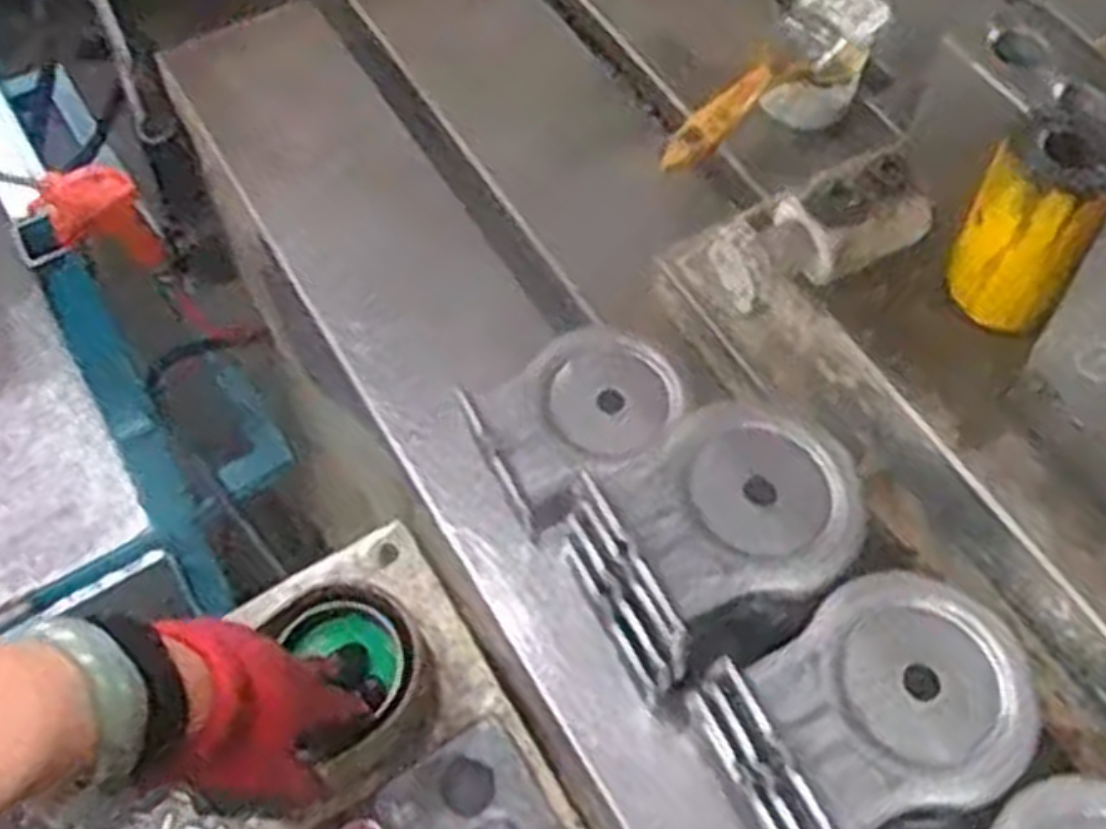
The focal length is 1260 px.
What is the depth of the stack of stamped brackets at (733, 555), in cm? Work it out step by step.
Endpoints: (592, 610), (851, 460)
True size ≈ 14.5 cm
Size in pixels = √((851 − 592)² + (610 − 460)²) = 299 px
Depth = focal length × true size / size in pixels = 1260 × 14.5 / 299 = 61.1 cm
